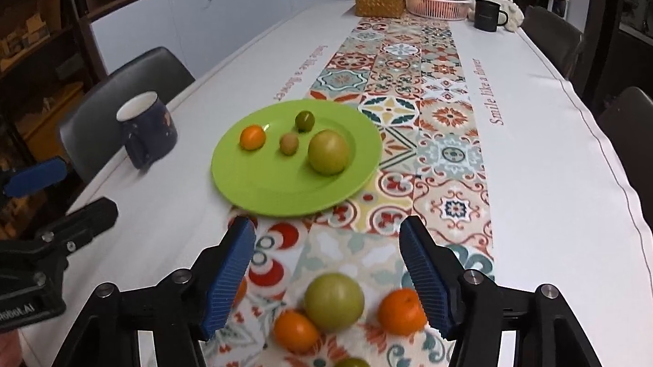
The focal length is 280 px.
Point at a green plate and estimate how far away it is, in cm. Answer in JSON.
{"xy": [265, 181], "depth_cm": 33.3}
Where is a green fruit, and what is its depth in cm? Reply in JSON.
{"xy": [334, 297], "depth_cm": 18.5}
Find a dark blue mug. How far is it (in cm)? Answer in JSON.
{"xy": [147, 127], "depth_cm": 35.5}
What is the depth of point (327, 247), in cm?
26.4
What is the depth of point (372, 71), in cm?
54.7
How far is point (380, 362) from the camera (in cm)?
17.2
